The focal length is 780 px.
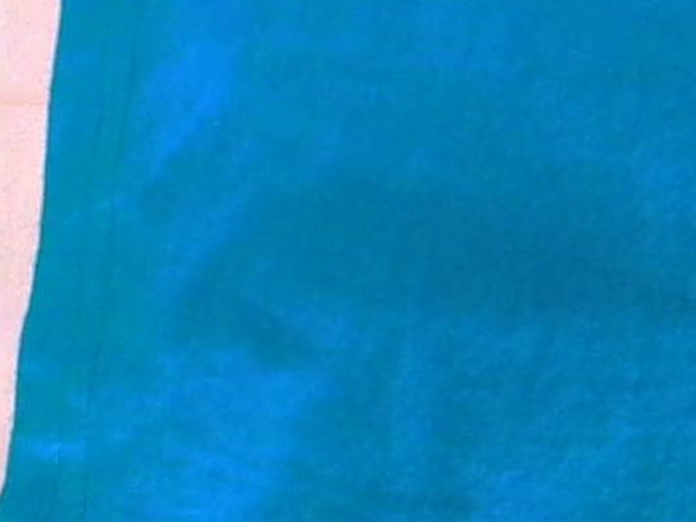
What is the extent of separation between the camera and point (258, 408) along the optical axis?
132 mm

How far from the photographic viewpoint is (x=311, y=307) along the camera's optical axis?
13.0 centimetres

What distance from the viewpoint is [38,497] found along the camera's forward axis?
15.0 cm

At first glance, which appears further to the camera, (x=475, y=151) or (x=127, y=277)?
(x=127, y=277)

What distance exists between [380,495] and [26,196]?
0.088 metres

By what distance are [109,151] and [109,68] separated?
0.049ft

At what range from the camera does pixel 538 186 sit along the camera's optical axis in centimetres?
11.7

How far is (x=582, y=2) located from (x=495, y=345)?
52 mm

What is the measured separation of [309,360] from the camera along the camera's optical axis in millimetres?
129

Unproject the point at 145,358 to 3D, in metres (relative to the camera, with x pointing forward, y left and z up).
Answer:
(0.140, 0.037, -0.018)

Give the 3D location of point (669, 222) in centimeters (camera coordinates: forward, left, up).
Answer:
(11.1, -4.6, 0.5)

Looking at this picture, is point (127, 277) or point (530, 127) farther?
point (127, 277)

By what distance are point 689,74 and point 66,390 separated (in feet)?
0.393

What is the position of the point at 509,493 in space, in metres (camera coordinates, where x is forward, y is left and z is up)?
(0.117, -0.025, -0.035)

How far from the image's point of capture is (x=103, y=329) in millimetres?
144

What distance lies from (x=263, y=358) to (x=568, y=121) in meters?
0.062

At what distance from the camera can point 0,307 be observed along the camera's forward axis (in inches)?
6.03

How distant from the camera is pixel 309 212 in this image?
13.0cm

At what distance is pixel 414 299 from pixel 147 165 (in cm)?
5.5

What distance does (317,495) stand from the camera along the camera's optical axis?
127 millimetres
